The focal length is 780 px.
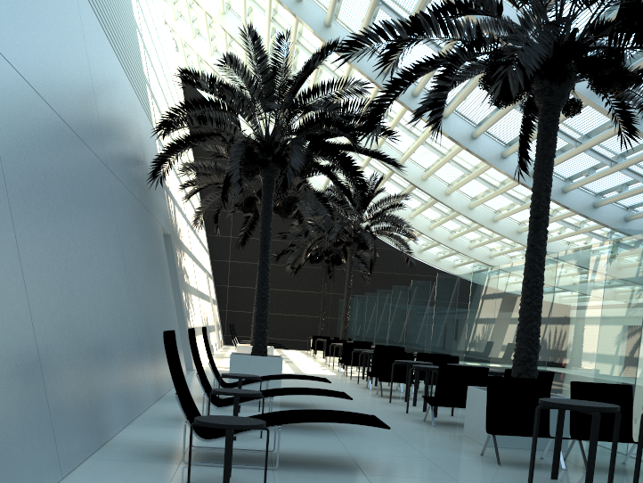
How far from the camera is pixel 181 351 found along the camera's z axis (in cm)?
1643

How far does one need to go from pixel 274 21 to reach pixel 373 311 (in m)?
10.3

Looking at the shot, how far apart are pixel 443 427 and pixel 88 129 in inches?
238

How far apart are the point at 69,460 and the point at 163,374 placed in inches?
272

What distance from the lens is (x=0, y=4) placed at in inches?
265

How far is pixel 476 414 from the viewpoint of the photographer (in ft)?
31.2

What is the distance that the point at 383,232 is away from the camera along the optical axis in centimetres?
2891

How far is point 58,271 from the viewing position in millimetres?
6814

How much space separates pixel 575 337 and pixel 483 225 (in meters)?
17.1

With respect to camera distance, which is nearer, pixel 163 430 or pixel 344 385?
pixel 163 430

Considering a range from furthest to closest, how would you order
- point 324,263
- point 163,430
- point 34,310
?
point 324,263, point 163,430, point 34,310

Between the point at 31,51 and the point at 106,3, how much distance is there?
23.5 ft

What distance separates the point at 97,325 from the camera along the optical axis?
8046 mm

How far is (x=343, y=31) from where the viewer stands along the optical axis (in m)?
21.9

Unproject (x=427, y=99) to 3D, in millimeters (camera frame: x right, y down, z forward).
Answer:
(1497, -1945, 11802)

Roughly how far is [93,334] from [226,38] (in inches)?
939

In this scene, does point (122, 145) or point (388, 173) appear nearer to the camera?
point (122, 145)

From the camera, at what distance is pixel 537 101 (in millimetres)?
10077

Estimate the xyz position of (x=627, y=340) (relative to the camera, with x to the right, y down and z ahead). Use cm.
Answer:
(361, 117, 926)

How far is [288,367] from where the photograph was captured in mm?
22934

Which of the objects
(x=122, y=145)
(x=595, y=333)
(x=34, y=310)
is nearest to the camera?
(x=34, y=310)

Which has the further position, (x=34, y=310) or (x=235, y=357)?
(x=235, y=357)

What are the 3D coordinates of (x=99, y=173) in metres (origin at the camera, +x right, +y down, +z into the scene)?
(-2.79, -0.83, 10.07)
